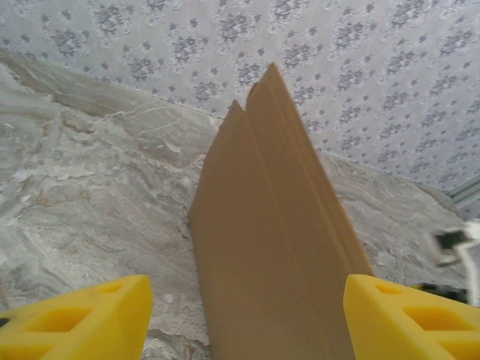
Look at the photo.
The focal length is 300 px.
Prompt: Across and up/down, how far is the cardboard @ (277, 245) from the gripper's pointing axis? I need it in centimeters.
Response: 2.3 centimetres to the right and 6.9 centimetres down

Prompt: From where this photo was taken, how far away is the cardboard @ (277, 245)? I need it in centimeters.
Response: 22.2 centimetres

